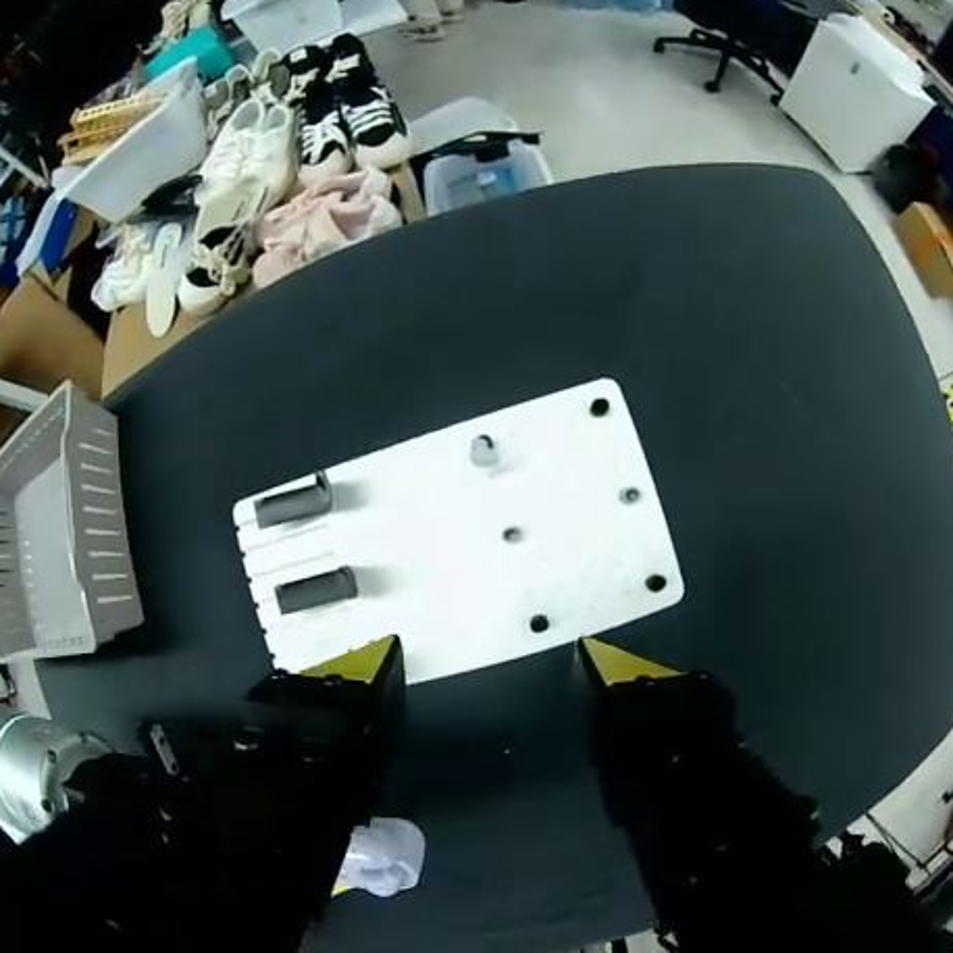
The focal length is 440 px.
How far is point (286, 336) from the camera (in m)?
0.322
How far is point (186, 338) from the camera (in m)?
0.335
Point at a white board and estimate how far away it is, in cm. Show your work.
Position in the image: (423, 521)
Endpoints: (421, 437), (492, 665)
Size in pixels = sqrt((492 - 421)**2 + (665 - 437)**2) = 239 px
True size ~ 16.1 cm
Distance from the camera = focal length * true size / size in pixels = 440 * 16.1 / 239 = 29.6 cm
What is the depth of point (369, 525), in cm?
28.9
